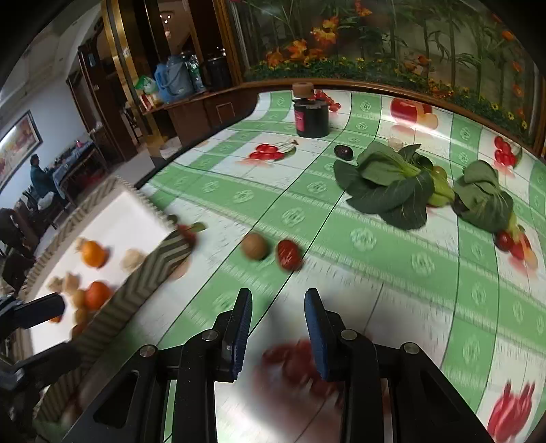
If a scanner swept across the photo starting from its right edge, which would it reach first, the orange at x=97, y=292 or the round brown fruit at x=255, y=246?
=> The round brown fruit
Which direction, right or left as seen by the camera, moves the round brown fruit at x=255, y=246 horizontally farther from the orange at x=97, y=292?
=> Right
